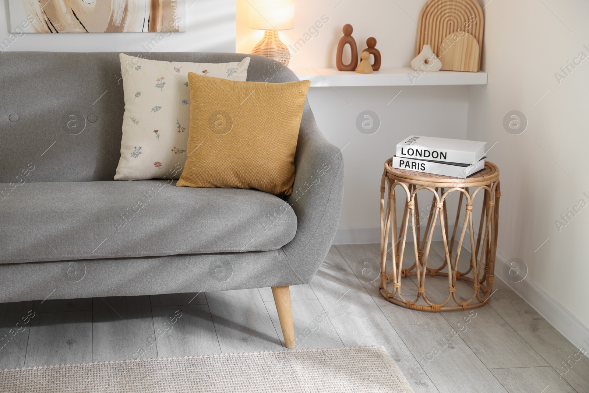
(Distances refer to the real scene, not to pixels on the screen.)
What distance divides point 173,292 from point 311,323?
20.3 inches

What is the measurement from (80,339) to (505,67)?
1950 millimetres

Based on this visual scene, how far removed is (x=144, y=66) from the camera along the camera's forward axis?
2.04 metres

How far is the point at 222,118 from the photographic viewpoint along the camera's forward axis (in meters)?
1.87

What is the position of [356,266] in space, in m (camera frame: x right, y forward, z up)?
(0.28, 2.46, -0.31)

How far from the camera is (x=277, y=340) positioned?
72.6 inches

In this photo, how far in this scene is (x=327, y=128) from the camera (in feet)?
8.66

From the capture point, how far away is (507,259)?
231 cm

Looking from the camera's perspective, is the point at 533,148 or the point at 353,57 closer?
the point at 533,148

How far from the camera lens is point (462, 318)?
200cm

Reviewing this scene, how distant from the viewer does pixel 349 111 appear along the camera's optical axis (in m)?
2.63

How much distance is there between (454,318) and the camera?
6.57ft

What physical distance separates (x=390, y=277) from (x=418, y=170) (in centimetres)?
51

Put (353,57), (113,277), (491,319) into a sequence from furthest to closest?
(353,57)
(491,319)
(113,277)

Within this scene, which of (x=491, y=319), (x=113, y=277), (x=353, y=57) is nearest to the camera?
(x=113, y=277)

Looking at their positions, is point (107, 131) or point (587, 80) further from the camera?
point (107, 131)

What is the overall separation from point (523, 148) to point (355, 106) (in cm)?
80

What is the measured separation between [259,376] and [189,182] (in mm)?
691

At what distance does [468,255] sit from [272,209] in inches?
49.3

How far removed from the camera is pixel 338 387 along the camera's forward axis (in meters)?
1.59

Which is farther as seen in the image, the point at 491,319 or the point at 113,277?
the point at 491,319

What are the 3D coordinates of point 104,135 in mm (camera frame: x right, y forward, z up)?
(-727, 2105, 232)

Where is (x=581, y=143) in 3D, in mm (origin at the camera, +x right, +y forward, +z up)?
(949, 1822, 174)
